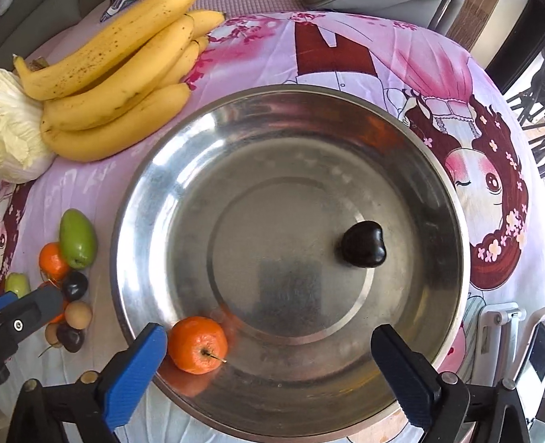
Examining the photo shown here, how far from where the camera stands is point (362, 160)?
0.566 feet

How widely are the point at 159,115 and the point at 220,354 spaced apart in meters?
0.202

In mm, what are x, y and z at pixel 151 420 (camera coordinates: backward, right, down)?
(-132, -98, 157)

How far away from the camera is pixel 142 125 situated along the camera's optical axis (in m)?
0.192

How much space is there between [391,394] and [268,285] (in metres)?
0.111

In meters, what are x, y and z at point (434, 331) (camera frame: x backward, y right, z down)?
(-0.123, 0.106, 0.067)

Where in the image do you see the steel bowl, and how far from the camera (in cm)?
(439, 194), 13.9 cm

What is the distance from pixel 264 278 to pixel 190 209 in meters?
0.075

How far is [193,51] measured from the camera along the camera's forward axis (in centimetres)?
20.2

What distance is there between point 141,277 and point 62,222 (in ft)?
0.338

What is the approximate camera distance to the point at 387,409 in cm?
10.5

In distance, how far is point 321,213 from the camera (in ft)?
0.558

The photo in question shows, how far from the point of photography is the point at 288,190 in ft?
0.576

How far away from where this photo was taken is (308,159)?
179mm

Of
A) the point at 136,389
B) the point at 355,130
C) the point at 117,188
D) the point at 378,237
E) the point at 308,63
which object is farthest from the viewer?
the point at 308,63

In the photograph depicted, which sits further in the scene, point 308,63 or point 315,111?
point 308,63

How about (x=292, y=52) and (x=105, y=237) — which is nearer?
(x=105, y=237)

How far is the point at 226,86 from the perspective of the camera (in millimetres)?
209
